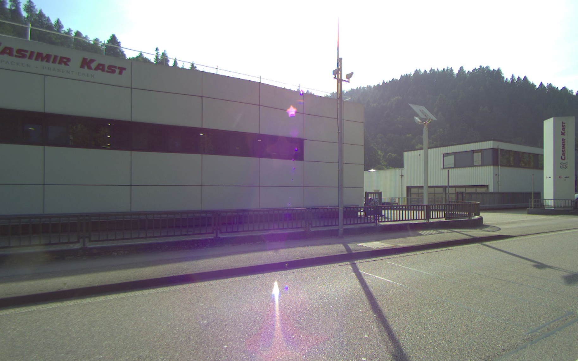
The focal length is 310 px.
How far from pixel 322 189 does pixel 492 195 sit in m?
19.5

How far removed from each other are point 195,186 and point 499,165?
1150 inches

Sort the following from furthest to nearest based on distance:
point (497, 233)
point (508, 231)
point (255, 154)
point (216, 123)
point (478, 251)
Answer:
1. point (255, 154)
2. point (216, 123)
3. point (508, 231)
4. point (497, 233)
5. point (478, 251)

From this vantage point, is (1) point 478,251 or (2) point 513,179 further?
(2) point 513,179

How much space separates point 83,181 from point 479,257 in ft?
46.0

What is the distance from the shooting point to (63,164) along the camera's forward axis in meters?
12.5

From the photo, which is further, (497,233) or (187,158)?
(187,158)

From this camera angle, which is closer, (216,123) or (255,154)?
(216,123)

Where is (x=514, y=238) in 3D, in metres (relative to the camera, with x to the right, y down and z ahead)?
(6.63, 1.64, 9.09)

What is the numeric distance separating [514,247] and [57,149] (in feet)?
51.9

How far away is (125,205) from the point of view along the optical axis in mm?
13558

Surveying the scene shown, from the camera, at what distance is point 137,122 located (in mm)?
14016

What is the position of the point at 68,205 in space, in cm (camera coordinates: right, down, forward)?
(-884, 96, 1253)

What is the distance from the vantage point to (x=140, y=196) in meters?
13.8

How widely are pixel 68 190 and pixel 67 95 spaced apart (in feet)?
12.1

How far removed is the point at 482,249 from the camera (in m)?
7.43

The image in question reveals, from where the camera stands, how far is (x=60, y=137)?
12.6 m

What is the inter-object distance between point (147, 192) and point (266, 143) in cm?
654

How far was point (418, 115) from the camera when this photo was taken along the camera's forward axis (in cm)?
1273

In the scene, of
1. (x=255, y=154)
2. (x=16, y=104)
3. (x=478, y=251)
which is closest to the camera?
(x=478, y=251)

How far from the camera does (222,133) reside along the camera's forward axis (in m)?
16.1

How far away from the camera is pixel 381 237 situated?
8368 millimetres

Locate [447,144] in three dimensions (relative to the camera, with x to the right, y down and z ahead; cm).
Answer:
(1668, -363, 3274)
